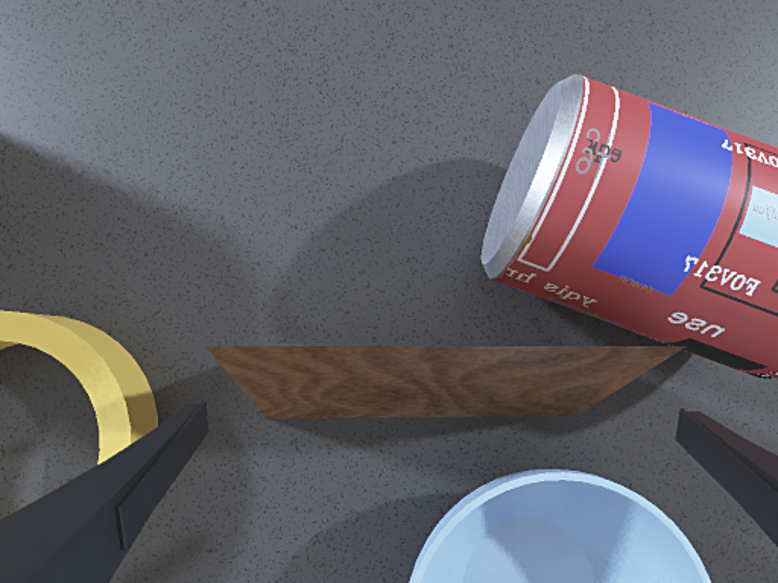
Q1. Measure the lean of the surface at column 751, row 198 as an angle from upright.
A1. 85 degrees

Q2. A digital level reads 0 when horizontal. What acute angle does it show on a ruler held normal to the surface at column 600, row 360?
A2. 20 degrees

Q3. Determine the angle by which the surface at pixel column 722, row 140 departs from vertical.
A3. 56 degrees

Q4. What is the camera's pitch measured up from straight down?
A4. 7 degrees

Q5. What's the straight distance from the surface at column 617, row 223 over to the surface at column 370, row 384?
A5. 0.09 metres

